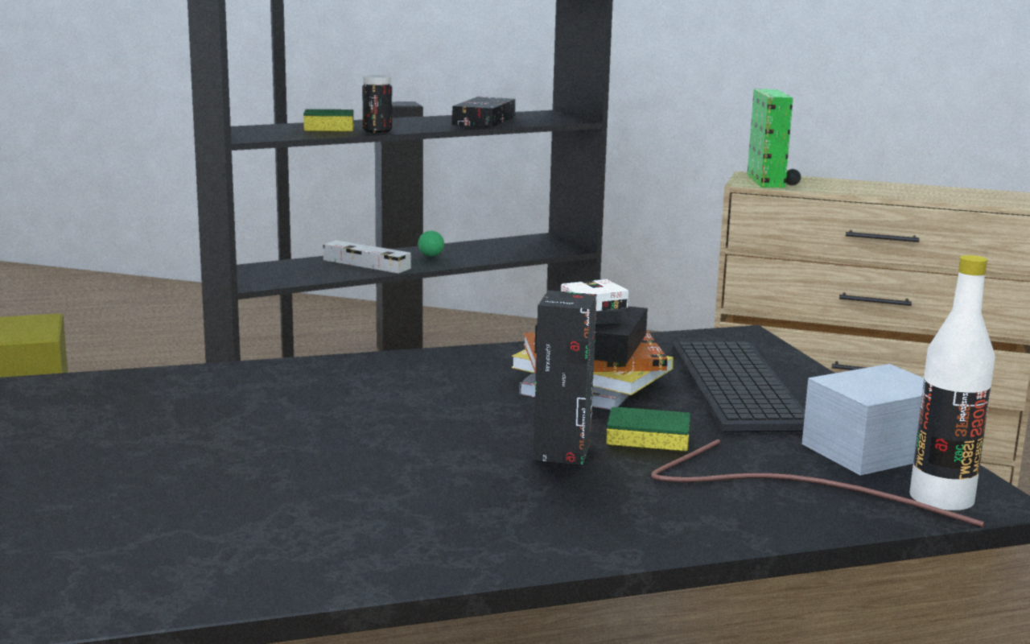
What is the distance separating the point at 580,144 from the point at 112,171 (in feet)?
8.46

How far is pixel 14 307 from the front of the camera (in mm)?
4524

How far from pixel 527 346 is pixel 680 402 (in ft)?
0.83

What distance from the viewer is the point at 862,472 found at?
1.61m

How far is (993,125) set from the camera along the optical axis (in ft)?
12.95

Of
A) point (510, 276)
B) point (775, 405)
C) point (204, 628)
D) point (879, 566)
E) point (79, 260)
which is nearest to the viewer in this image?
point (204, 628)

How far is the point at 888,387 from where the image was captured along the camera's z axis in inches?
64.95

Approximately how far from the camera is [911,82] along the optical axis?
3.98 metres

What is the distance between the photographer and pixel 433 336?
4.32 metres

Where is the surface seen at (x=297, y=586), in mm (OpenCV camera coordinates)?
(-224, 272, 1308)

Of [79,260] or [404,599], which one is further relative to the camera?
[79,260]

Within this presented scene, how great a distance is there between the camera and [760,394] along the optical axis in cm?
184.4

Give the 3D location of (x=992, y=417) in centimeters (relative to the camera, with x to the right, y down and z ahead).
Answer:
(111.1, 22.2, 295.7)

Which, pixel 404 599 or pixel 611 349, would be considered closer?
pixel 404 599

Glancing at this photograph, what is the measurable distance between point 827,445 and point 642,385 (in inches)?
11.92

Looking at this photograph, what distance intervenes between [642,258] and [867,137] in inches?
33.16

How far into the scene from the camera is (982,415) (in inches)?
58.87
